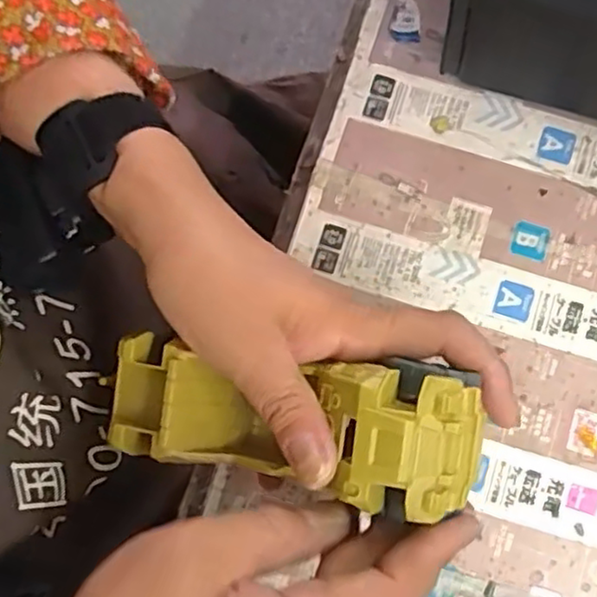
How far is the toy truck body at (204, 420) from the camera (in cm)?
27.7
